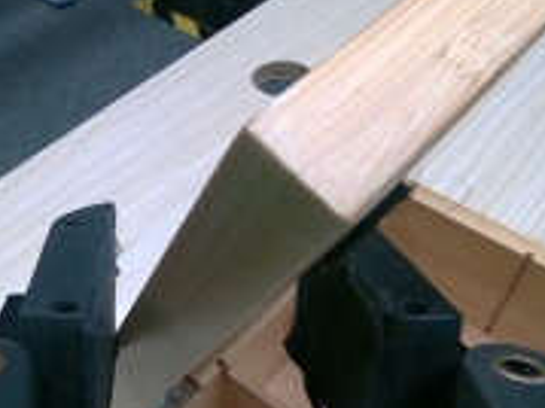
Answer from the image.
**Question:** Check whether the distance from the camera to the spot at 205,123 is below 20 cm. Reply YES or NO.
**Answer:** NO

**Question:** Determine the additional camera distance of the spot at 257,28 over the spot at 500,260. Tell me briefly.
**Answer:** Just about 26.7 cm.

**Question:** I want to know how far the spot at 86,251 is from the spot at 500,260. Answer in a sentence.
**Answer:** The distance is about 28.5 cm.

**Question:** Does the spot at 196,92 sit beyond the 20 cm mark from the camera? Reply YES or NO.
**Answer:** YES

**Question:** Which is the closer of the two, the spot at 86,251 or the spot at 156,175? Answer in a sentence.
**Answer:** It looks like the spot at 86,251 is nearer.

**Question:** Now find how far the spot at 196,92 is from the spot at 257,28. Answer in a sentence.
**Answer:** That's roughly 10.9 cm.

